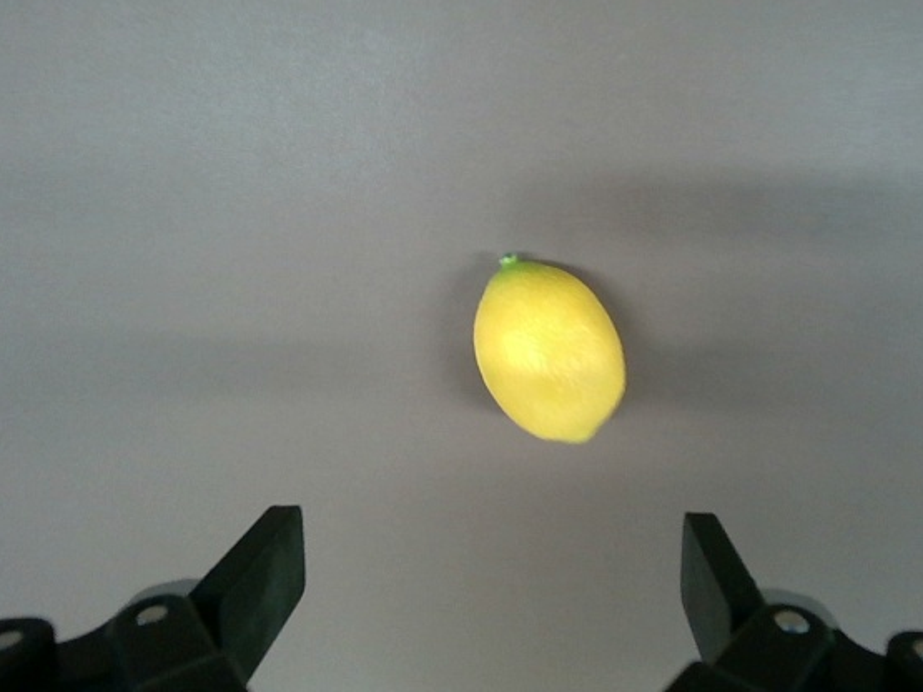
The lemon is roughly 8 centimetres across.
